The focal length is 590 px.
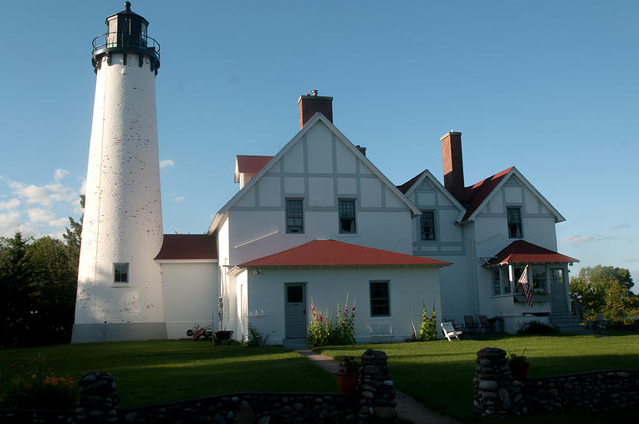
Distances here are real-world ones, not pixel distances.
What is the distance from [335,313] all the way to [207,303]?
959 centimetres

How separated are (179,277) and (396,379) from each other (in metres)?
18.4

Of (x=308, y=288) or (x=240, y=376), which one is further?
(x=308, y=288)

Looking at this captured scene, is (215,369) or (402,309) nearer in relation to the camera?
(215,369)

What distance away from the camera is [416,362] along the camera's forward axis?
15.0 meters

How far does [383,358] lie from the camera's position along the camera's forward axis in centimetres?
937

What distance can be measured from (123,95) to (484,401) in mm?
24651

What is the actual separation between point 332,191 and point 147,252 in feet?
32.8

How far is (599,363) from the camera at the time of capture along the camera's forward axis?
13.4m

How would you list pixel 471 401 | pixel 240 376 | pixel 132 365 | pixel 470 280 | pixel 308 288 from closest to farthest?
pixel 471 401 < pixel 240 376 < pixel 132 365 < pixel 308 288 < pixel 470 280

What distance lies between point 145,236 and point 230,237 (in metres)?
6.71

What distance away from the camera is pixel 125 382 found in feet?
41.6

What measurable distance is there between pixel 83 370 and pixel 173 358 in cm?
363

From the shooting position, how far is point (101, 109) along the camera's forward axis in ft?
94.8

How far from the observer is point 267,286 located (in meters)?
21.4

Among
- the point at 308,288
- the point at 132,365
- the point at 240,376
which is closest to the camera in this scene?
the point at 240,376

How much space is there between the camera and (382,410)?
9.23 m

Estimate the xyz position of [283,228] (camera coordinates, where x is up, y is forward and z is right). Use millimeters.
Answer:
(-711, 24846, -1513)

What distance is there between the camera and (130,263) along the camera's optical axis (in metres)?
28.1

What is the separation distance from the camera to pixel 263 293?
70.2ft

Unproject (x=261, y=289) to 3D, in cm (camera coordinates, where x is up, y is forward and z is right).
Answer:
(-284, 2138, -213)

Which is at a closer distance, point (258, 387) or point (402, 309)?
point (258, 387)

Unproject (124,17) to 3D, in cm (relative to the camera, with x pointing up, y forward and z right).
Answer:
(992, 2952, -998)
